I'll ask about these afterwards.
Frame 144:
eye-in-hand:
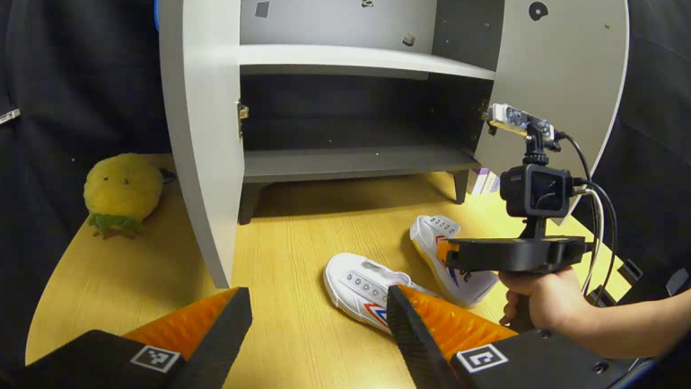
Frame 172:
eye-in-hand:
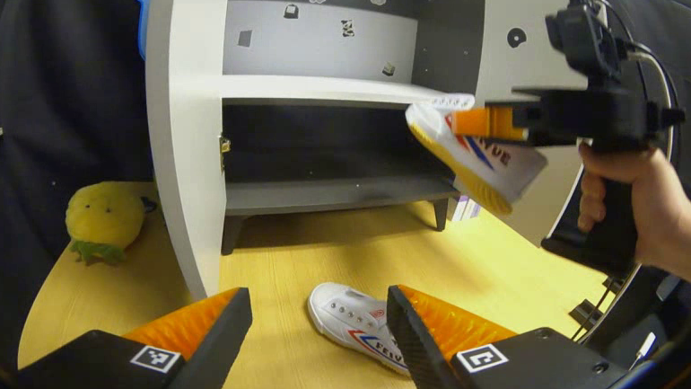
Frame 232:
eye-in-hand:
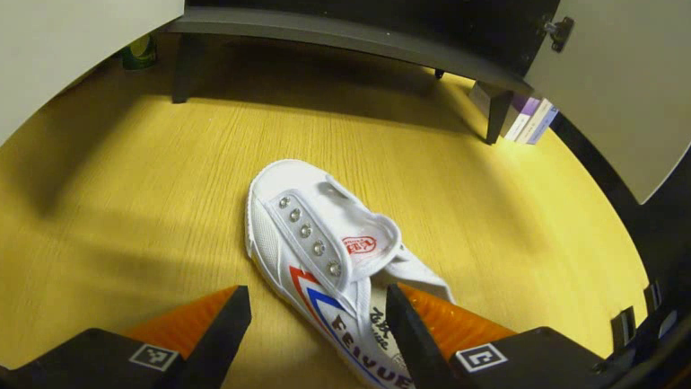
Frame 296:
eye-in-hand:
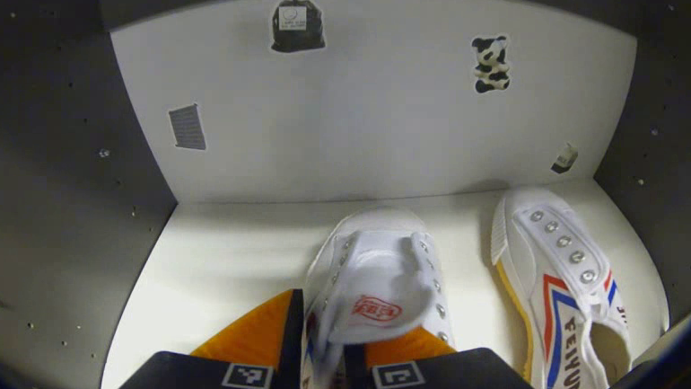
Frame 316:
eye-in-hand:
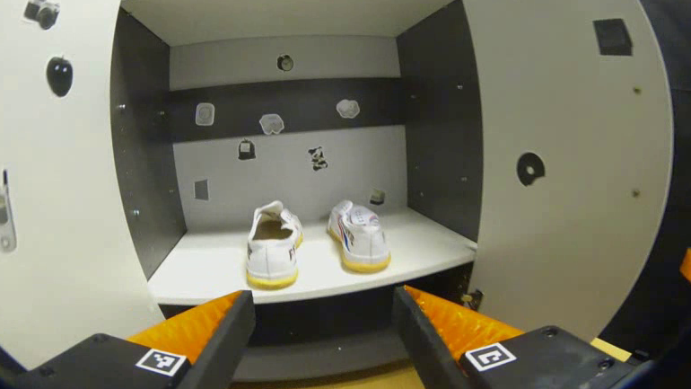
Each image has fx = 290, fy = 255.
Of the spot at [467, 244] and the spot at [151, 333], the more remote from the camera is the spot at [467, 244].
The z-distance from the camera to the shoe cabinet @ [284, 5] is 35.6 cm.
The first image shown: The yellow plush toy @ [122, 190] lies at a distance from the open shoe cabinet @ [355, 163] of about 43.7 cm.
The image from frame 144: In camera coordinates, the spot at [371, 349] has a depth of 33.3 cm.
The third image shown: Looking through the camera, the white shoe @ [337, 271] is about 15.1 cm away.
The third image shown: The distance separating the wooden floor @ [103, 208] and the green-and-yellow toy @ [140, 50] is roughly 29.9 cm.
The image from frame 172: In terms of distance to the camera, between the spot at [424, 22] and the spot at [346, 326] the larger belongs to the spot at [424, 22].
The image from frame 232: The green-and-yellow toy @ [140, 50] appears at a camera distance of 29.9 cm.
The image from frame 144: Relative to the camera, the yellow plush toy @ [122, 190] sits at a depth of 41.1 cm.
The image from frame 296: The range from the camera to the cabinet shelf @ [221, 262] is 21.4 cm.
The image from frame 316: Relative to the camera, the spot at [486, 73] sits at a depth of 32.3 cm.
